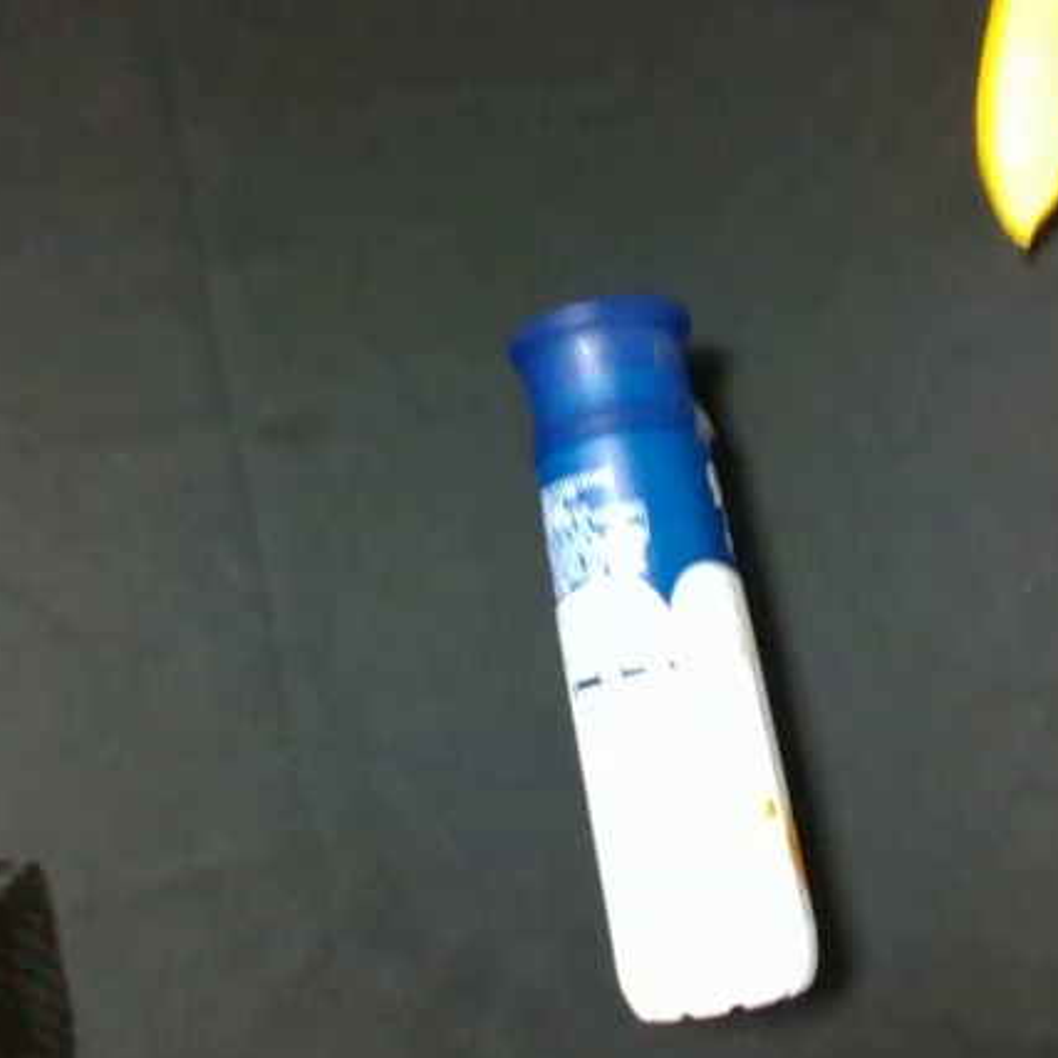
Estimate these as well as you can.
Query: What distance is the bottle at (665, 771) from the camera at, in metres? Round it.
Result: Around 0.36 metres
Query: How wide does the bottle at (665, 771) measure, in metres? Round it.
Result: Around 0.05 metres
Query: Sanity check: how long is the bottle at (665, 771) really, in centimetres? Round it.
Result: Around 18 centimetres
